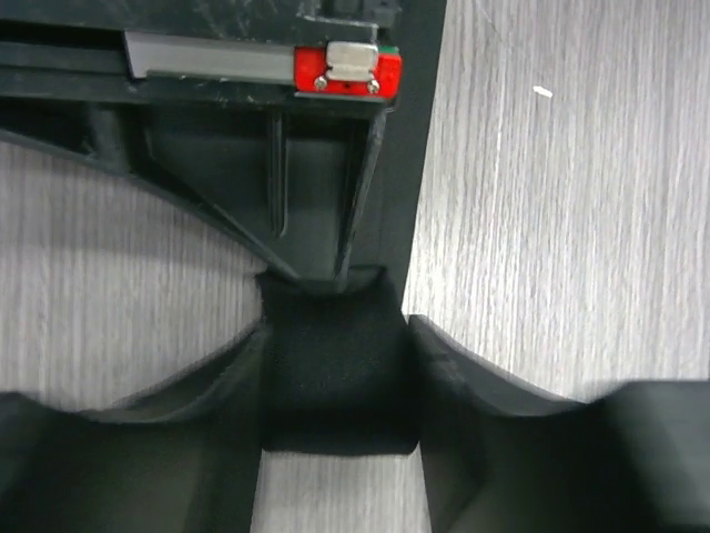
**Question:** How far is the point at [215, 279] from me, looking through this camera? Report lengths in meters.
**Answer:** 0.162 m

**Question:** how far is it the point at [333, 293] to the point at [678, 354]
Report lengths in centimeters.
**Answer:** 16.7 cm

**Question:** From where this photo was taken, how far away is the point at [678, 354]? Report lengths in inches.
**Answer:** 7.9 in

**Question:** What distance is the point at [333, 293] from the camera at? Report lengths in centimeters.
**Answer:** 15.4 cm

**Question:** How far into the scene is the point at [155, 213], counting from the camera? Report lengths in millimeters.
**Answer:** 157 mm

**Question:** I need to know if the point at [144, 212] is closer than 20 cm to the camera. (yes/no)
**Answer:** yes

